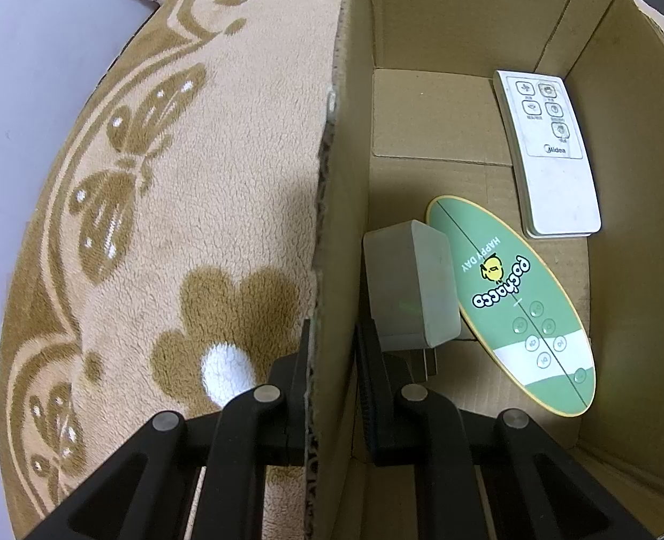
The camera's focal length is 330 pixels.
what is distance of the point at (260, 328) to the camera
That's 17.2 cm.
What's the depth to the white remote seen at (551, 153)?
14.9 cm.
What's the 3D distance the white remote seen at (551, 153) to the point at (268, 10)?
Roughly 25.8 cm in a straight line.
Which of these is closer to the viewer: the point at (601, 84) or the point at (268, 10)?
That's the point at (601, 84).
From where this photo was taken, how far away is the point at (566, 402)?
I'd say 13.3 cm.
